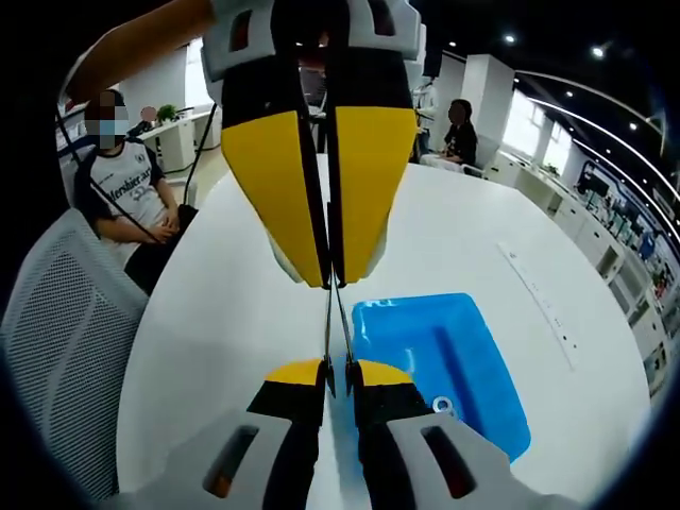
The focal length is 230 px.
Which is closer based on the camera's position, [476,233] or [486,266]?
[486,266]

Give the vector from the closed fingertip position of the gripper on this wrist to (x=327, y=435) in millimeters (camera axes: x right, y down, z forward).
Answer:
(-16, 77, 12)

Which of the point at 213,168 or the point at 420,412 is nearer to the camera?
the point at 420,412

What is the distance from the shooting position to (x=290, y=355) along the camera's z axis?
0.189 m

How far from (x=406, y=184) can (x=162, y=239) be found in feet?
2.540

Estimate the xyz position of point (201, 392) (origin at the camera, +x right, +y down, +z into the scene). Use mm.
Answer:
(-124, 116, 143)

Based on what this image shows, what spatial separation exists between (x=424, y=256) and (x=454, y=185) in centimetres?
42.8

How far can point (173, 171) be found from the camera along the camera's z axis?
2.441 m

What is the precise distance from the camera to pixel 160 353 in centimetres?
15.7

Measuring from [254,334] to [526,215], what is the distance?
83.1 centimetres

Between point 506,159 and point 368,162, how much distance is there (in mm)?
3515

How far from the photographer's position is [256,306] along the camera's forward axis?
0.736 ft

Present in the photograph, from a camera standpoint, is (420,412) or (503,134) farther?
(503,134)

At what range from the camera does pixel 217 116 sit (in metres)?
2.941

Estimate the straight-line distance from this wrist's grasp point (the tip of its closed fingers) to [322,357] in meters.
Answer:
0.075

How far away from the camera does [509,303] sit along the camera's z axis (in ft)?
0.866

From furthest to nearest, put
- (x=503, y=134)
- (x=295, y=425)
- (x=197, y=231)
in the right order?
(x=503, y=134) > (x=197, y=231) > (x=295, y=425)

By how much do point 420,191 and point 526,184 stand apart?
107.38 inches

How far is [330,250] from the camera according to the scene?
0.068 m

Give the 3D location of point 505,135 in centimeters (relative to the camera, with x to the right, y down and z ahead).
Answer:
(317.0, -243.5, 301.7)

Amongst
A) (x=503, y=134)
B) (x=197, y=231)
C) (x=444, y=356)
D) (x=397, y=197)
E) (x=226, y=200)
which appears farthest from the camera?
(x=503, y=134)

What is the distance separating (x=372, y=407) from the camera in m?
0.066

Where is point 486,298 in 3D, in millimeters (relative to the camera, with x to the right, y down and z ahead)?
(203, 54, 269)

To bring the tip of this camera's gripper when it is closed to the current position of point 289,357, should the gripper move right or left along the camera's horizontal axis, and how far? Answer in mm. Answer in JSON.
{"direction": "left", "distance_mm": 52}

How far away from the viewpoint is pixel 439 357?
198 millimetres

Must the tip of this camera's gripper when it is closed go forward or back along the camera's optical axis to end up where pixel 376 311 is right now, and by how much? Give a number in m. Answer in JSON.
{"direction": "forward", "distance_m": 0.057}

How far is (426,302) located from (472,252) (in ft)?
0.736
